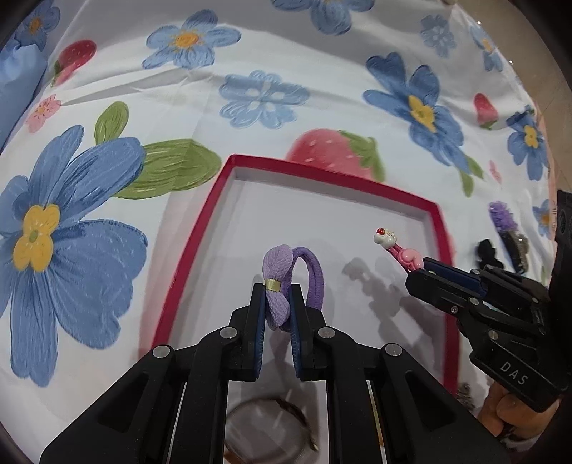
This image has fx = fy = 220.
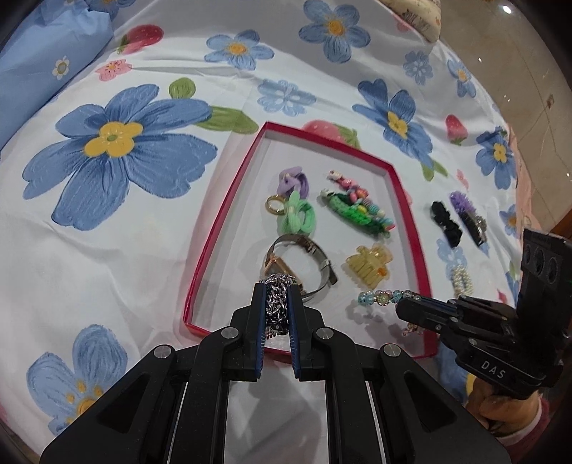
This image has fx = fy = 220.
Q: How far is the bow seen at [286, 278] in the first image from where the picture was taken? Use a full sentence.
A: By my estimate, the bow seen at [286, 278] in the first image is 12.6 cm from the camera.
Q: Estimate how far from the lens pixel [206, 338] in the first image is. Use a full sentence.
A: Measured from the camera, pixel [206, 338] in the first image is 7.6 cm away.
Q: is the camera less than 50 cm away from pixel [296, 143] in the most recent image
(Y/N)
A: Y
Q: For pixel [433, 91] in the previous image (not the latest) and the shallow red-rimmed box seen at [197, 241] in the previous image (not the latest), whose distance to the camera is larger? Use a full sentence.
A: Between the shallow red-rimmed box seen at [197, 241] in the previous image (not the latest) and pixel [433, 91] in the previous image (not the latest), the one that lies farther from the camera is pixel [433, 91] in the previous image (not the latest).
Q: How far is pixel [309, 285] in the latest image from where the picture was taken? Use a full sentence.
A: By my estimate, pixel [309, 285] in the latest image is 18.9 cm from the camera.
